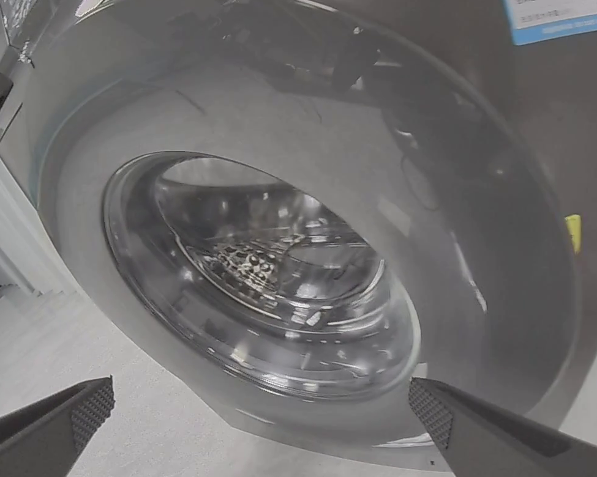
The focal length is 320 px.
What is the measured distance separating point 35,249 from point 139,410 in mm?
1084

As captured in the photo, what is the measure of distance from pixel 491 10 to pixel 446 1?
0.020 m

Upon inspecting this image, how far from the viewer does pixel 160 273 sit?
1.172ft

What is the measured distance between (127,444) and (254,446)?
389 millimetres

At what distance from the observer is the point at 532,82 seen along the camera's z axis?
4.70 inches

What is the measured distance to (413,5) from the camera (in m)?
0.116

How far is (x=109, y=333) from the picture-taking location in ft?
3.938

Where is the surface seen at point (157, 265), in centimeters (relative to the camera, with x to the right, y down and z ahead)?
(-16.6, 3.3, 35.2)

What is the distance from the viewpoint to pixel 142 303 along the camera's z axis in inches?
13.53

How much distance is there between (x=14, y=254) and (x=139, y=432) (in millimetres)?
1458

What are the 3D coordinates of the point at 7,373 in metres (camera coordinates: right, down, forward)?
(-1.525, 0.765, 1.195)

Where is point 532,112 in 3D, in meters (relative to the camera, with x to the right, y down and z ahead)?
(0.113, -0.057, 0.127)

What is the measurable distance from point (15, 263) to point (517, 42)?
230.5 cm

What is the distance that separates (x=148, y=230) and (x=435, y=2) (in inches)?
12.74

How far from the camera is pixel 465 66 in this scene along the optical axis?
0.126 meters

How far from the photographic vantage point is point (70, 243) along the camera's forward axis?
0.979 ft

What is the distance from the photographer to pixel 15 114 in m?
0.235

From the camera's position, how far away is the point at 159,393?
830mm
